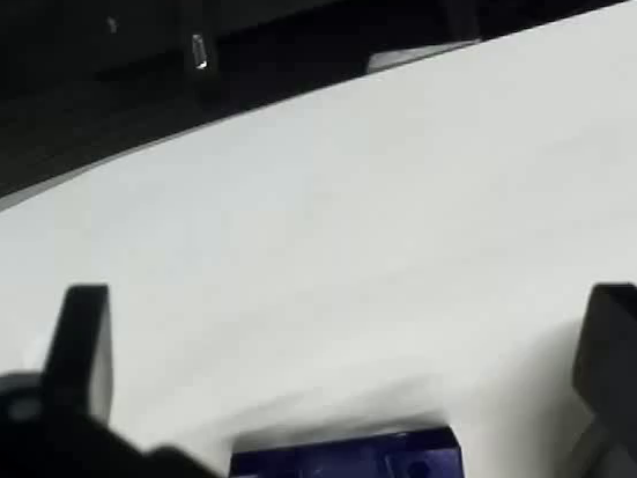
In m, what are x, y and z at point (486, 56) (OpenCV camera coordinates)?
(0.086, -0.095, 0.466)

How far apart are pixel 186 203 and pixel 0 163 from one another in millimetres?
916

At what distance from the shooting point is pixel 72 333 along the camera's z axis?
0.439 ft

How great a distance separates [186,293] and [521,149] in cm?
20.0

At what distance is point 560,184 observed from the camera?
1.605 ft

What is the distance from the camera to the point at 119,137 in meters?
1.28

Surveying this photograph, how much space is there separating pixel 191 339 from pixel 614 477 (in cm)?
24.6

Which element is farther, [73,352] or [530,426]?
[530,426]

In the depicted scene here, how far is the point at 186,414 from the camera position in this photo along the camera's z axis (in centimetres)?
49.8

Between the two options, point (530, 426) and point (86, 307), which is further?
point (530, 426)

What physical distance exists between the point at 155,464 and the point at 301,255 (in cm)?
39.2

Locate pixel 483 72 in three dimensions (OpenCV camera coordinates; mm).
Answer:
(85, -87, 469)

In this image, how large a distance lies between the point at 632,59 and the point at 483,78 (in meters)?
0.08

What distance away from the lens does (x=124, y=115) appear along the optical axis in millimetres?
1272

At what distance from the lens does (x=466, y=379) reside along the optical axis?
0.50m

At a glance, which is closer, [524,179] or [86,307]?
[86,307]

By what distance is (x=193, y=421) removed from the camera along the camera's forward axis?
0.50 meters

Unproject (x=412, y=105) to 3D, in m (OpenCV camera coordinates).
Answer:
(0.048, -0.070, 0.470)

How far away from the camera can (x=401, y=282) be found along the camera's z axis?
49.0cm

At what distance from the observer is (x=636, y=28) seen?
471 mm

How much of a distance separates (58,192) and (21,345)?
0.09m
